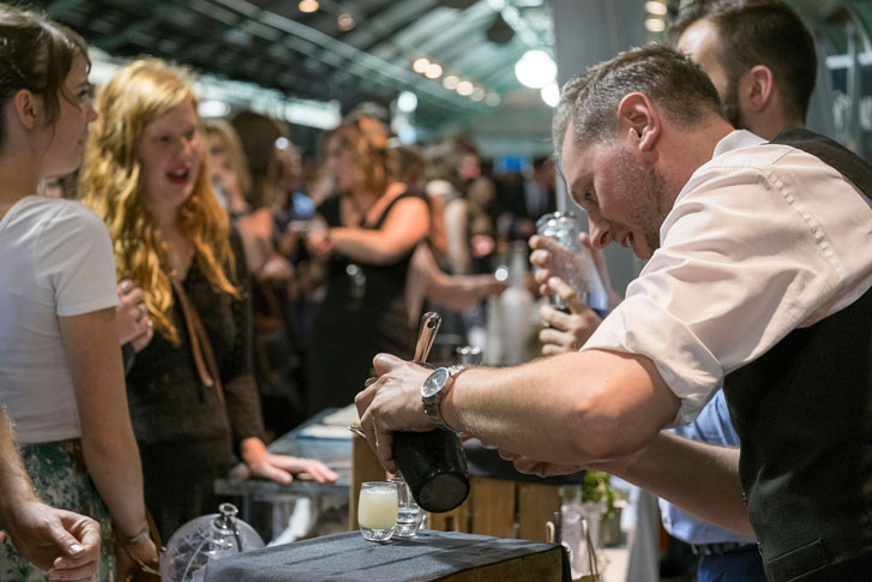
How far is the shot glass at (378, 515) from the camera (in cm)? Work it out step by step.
Opposite edges: (378, 481), (378, 542)
Physical size ≈ 8.8 cm
Apparent size = 542 − 481 = 61 px
Focal length ≈ 1030 px
Distance = focal length × physical size ÷ apparent size = 1030 × 8.8 ÷ 61 = 148.6 cm
